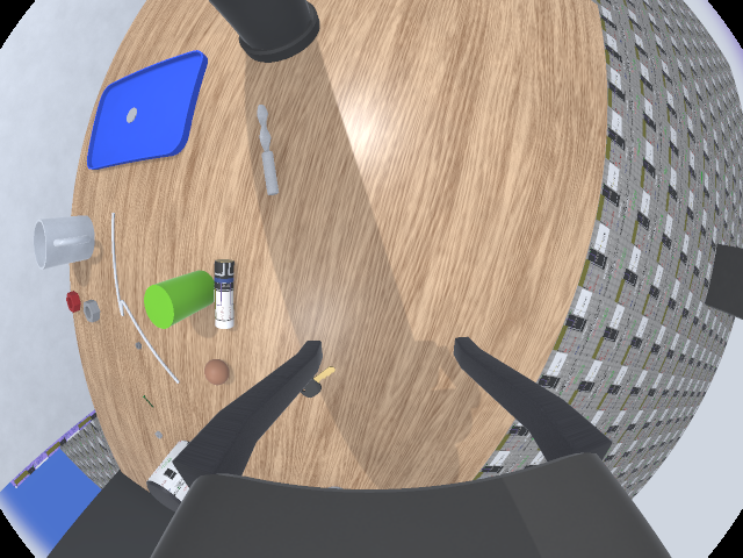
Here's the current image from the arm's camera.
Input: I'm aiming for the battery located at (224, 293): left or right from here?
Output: left
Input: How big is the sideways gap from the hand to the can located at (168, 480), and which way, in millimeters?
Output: left 293 mm
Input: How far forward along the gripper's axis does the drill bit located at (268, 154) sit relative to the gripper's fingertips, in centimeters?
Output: 10 cm
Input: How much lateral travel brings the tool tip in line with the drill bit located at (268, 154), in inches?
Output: left 4 in
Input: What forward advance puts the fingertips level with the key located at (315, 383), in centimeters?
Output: 10 cm
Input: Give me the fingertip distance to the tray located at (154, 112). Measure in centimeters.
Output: 38 cm
